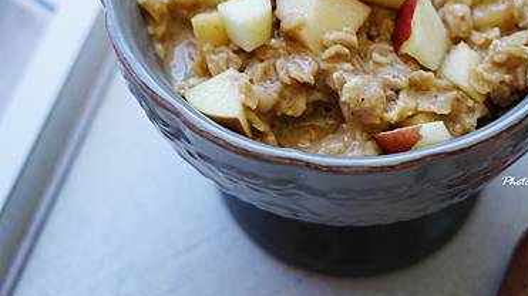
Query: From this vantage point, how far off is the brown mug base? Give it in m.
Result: Seen from the camera, the brown mug base lies at a depth of 0.349 meters.
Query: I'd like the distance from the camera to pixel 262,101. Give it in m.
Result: Pixel 262,101 appears at a camera distance of 0.312 meters.
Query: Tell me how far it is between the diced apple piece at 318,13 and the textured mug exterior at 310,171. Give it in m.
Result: The distance separating the diced apple piece at 318,13 and the textured mug exterior at 310,171 is roughly 0.042 meters.
